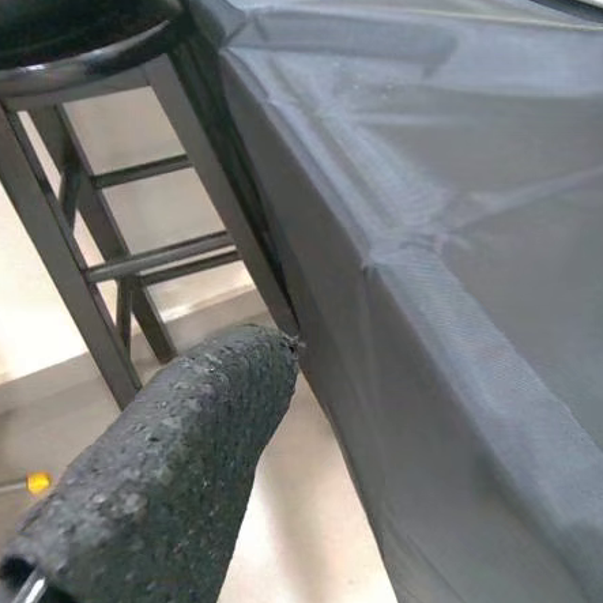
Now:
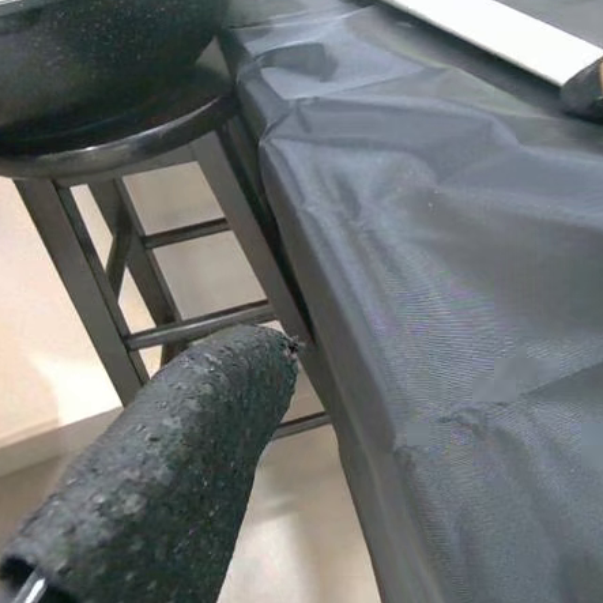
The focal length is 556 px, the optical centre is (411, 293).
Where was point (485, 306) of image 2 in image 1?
[437, 169]
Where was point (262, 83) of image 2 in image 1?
out of view
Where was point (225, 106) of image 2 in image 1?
[176, 28]
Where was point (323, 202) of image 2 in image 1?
[287, 97]
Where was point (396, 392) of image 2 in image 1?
[365, 232]
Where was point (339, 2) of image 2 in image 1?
out of view
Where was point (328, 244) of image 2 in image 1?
[295, 130]
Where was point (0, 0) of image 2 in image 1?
out of view
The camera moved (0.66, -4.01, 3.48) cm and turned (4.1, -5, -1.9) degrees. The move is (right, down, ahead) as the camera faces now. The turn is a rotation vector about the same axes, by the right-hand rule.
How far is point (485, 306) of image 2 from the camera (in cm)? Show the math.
Match in image 1: (437, 169)
Lens distortion: small
Corrected for the turn = (437, 169) rotated by (-4.1, 5, 1.9) degrees = (489, 211)
Parallax in y = 211 - 306 = -95 px
Pixels from centre = 211 - 293 = -82 px
Depth = (focal length × move down - pixels from centre × move ahead) / parallax = (556 × (-4.01) - (-82) × 3.48) / (-95) = (-2229.56 - (-285.36)) / (-95) = -1944.2 / (-95) = 20.5 cm
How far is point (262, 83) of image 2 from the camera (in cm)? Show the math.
Match in image 1: out of view, so can't triangulate
Depth by eye ≈ 38.8 cm
